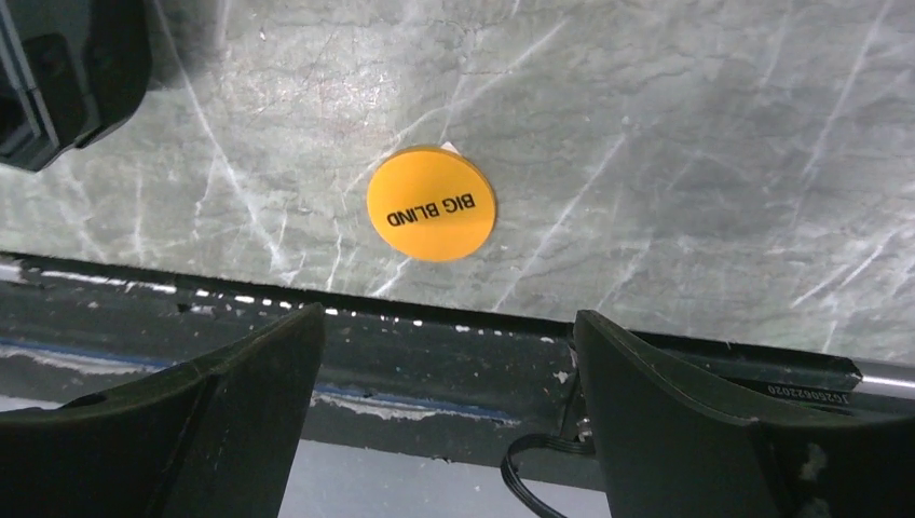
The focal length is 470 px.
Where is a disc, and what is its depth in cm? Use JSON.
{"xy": [432, 204], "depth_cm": 17.1}
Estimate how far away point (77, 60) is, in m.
0.12
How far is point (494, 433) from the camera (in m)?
0.26
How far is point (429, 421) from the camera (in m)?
0.26
